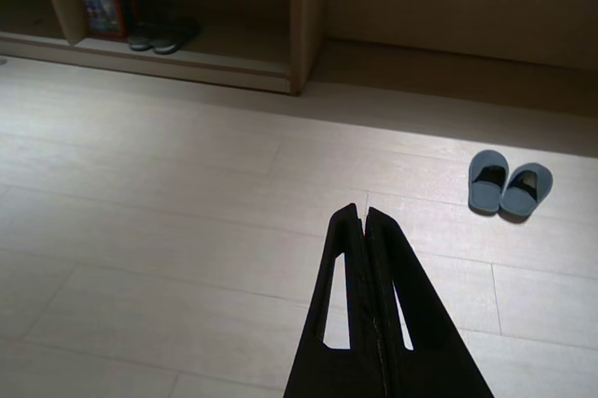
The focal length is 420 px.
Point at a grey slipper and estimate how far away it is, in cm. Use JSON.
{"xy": [488, 166], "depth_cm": 114.5}
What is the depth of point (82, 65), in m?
1.489
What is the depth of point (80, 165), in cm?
112.2
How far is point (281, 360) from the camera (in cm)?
77.9
